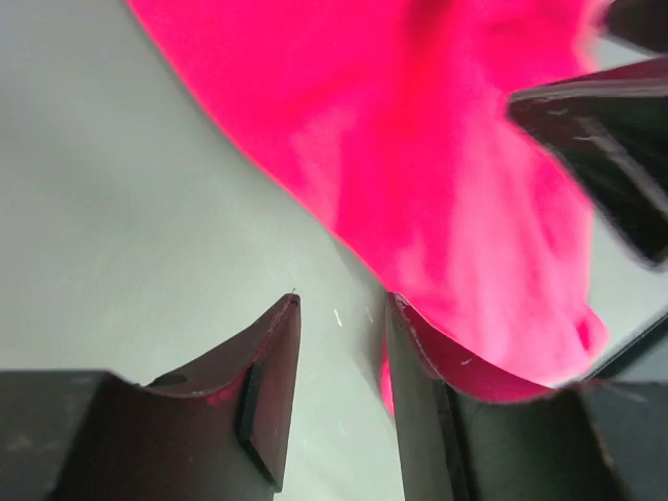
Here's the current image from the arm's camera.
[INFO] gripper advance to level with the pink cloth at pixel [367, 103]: 11.3 centimeters
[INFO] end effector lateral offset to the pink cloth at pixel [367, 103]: 1.3 centimeters to the right
